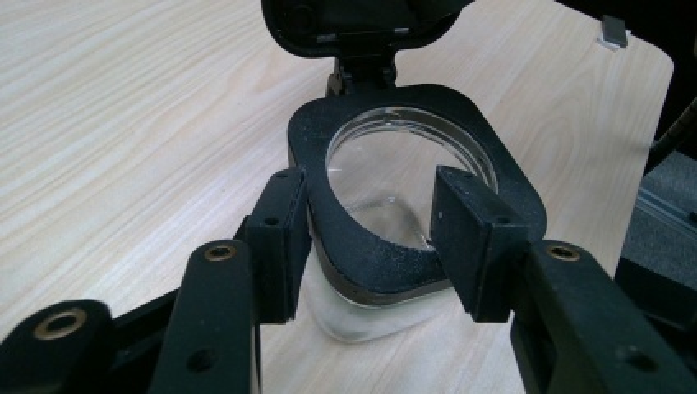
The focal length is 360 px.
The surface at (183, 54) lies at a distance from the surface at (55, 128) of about 9.3 centimetres.
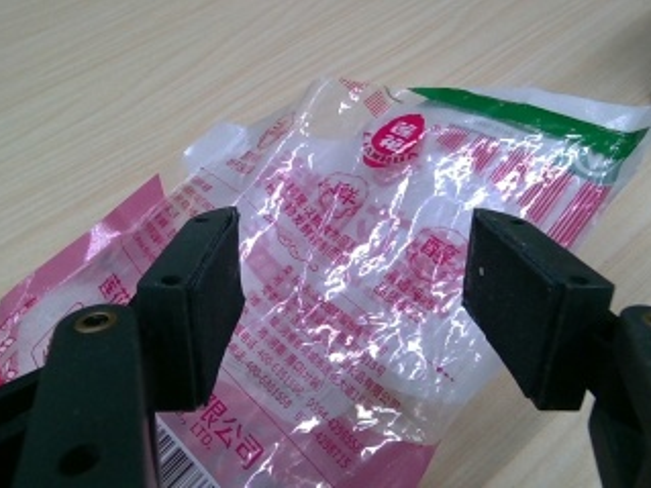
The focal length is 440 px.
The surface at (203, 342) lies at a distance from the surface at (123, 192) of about 16.4 centimetres.
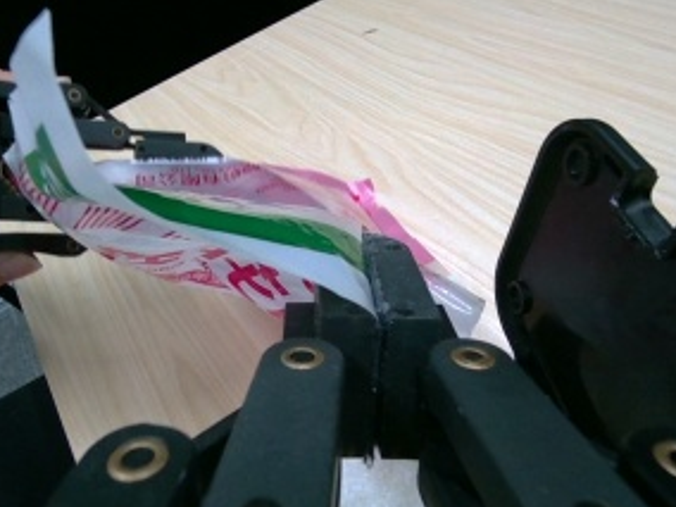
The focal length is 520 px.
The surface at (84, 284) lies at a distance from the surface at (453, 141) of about 26.9 centimetres.
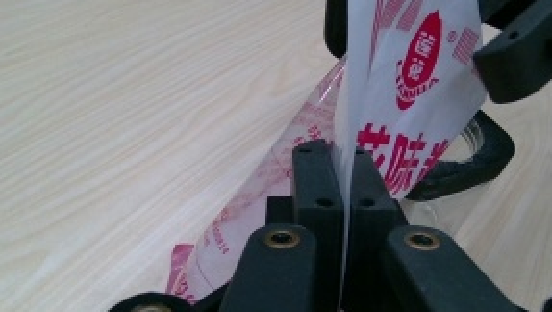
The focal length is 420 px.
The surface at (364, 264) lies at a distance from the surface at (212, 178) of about 20.3 centimetres.
